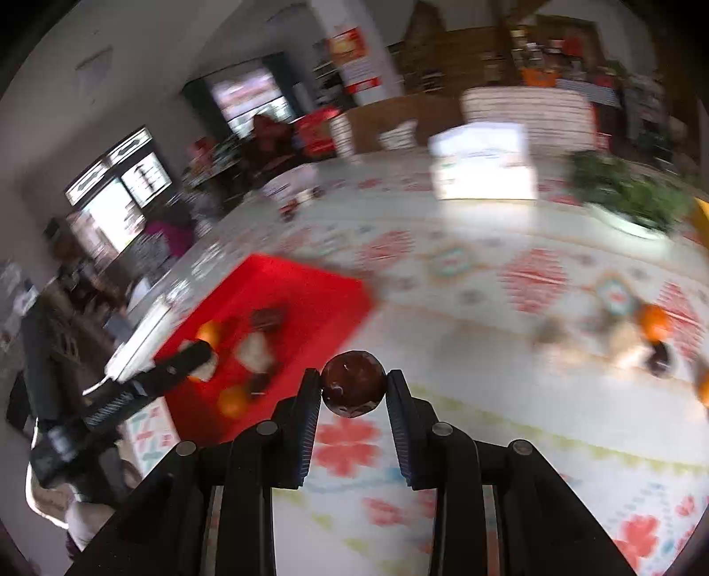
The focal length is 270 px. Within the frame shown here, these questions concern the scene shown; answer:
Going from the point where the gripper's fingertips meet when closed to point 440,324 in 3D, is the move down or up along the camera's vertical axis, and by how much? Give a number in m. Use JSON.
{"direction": "up", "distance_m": 0.021}

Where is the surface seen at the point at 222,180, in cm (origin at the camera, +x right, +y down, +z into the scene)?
(-187.2, -184.6, 338.2)

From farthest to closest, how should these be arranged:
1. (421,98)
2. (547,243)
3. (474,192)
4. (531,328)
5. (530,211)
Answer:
(421,98) > (474,192) > (530,211) > (547,243) > (531,328)

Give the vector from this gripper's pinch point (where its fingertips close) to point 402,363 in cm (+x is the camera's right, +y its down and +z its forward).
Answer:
(4.1, 1.0, 8.6)

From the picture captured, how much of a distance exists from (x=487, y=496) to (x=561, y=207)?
13.67 inches

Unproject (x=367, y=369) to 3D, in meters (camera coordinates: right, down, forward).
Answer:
(0.007, 0.027, 0.113)

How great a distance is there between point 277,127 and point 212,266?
3293 mm

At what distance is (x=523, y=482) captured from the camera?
0.161 ft

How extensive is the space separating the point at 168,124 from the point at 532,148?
5.642 metres

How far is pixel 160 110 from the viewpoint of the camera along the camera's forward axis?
121.92 inches

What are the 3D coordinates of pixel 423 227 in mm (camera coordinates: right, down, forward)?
(95, -102, 333)

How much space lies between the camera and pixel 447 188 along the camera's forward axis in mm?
339

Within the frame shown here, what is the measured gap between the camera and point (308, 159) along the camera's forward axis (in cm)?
303.3

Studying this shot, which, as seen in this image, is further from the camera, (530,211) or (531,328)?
(530,211)

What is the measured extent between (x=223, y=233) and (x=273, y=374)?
551mm

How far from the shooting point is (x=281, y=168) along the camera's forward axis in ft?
9.842

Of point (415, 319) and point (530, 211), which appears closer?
point (415, 319)

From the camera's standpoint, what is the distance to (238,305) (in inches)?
14.41

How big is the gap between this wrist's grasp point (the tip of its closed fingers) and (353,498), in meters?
0.097

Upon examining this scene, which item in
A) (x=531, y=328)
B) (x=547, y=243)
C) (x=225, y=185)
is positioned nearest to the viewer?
(x=531, y=328)

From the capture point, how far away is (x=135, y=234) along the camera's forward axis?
3565 mm

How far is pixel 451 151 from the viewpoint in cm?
32.1

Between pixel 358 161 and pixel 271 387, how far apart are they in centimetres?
64.5

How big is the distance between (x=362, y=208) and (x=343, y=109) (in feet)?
8.517

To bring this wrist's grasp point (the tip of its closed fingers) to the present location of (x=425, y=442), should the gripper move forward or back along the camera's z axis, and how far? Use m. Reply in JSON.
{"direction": "back", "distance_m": 0.057}

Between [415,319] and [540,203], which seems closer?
[415,319]

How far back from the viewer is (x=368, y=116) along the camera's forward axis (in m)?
0.772
